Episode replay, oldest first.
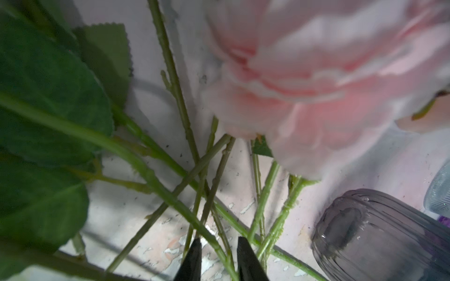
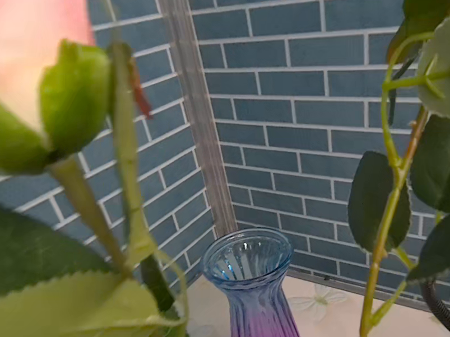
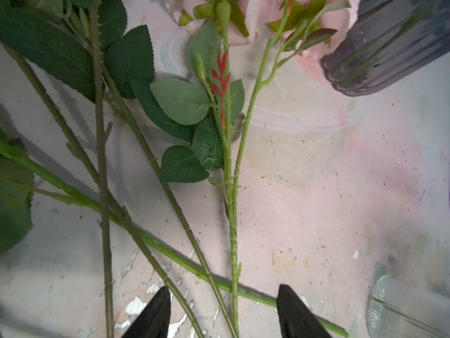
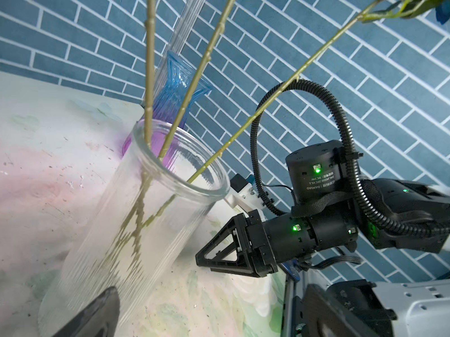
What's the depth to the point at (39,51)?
41.0 centimetres

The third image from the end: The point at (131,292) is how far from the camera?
11.1 centimetres

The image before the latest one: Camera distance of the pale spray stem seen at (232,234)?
14.7 centimetres

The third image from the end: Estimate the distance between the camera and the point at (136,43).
66.7 centimetres

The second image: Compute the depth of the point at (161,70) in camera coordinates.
70.9 centimetres

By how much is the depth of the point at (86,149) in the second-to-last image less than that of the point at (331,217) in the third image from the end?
55.3 centimetres

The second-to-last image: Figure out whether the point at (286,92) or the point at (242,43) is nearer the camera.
the point at (242,43)

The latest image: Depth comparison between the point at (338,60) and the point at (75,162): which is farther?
the point at (338,60)

